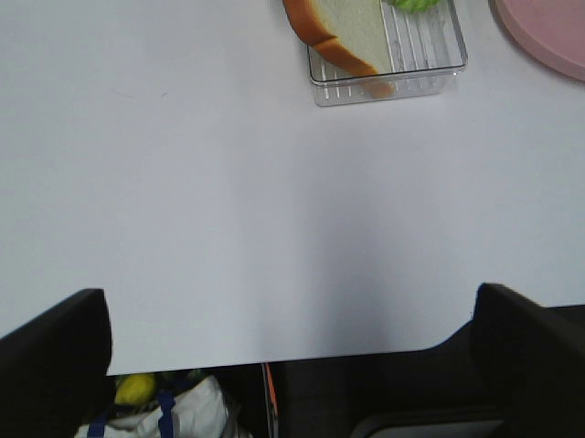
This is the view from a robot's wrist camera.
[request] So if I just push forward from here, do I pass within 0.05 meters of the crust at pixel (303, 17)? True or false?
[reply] false
